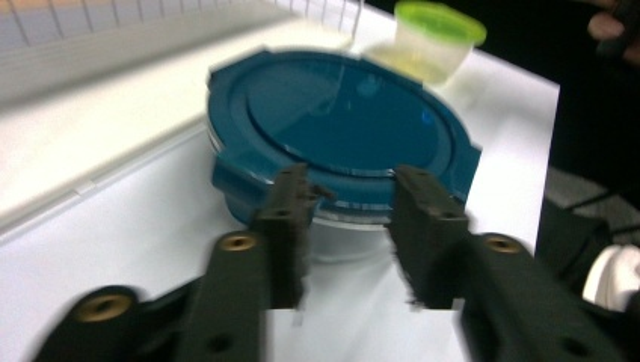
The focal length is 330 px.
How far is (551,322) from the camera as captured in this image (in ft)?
0.163

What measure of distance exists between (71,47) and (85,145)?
0.426ft

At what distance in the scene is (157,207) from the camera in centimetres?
19.5

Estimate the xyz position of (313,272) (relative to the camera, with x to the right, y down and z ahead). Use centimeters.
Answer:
(-0.4, 5.1, 18.5)

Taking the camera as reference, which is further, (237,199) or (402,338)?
(402,338)

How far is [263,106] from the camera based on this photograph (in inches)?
6.81

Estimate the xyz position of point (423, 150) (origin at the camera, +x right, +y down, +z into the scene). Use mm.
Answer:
(55, -17, 175)

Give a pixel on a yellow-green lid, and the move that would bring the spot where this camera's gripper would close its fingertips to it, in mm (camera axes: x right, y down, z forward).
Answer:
[443,21], offset (138, -199, 277)

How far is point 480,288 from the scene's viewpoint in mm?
65

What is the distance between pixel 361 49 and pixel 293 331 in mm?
369

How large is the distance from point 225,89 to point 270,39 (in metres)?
0.209

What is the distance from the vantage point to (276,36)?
14.40 inches

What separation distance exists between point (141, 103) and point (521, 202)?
12.06 inches

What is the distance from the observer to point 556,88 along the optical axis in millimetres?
465

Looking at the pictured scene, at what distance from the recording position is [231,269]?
0.062 m

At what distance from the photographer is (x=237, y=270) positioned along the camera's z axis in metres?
0.062

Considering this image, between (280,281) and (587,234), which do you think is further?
(587,234)

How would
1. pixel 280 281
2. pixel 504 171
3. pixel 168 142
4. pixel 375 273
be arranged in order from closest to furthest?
pixel 280 281, pixel 375 273, pixel 168 142, pixel 504 171

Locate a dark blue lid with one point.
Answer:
(340, 113)
